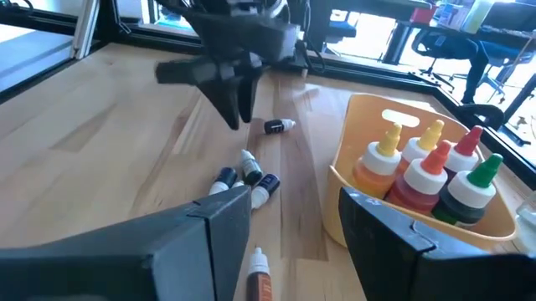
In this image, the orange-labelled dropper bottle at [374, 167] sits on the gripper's right.
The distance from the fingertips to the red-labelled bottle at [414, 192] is 14.1 cm.
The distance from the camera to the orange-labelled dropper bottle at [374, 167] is 21.7 cm.
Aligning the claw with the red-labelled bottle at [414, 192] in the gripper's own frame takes 9.8 cm right and 4.7 cm down.
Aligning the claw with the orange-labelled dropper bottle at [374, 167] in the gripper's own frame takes 7.1 cm right and 3.2 cm down.
